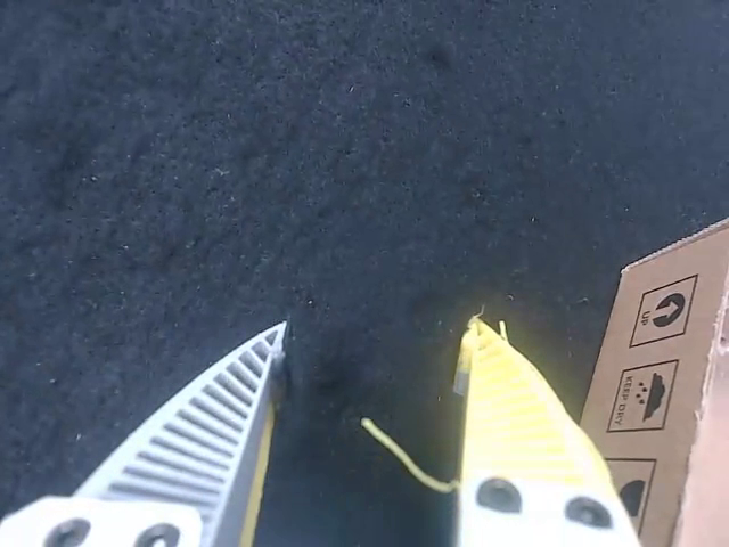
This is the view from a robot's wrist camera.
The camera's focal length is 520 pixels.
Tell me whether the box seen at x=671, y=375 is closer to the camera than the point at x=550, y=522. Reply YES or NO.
NO
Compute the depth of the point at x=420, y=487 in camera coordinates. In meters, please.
~0.159 meters
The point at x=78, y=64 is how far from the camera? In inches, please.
~7.1 inches
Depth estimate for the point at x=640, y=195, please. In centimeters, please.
~22.2 centimeters
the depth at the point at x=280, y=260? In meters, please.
~0.173 meters
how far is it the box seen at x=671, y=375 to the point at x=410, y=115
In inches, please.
~5.0 inches
